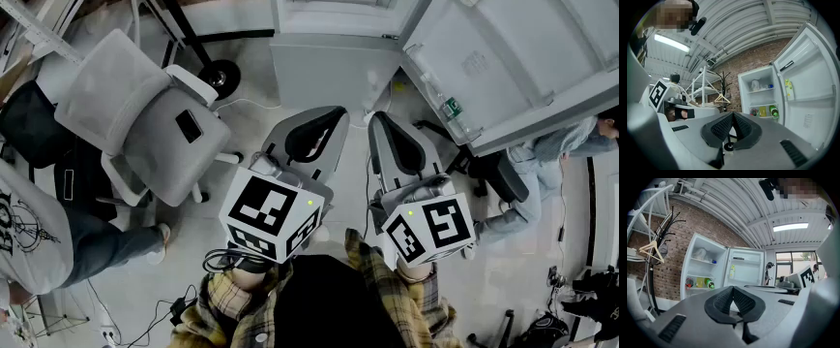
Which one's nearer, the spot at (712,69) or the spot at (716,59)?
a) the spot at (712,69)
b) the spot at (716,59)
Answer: b)
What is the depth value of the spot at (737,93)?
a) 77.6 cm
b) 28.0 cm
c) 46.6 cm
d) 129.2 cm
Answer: d)
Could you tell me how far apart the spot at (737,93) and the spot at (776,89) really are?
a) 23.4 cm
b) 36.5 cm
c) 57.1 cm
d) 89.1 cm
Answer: d)
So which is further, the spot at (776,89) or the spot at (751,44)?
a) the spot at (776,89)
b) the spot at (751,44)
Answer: b)
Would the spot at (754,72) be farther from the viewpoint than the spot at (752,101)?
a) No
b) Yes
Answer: a)
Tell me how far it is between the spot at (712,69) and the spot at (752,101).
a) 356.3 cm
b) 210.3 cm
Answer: b)
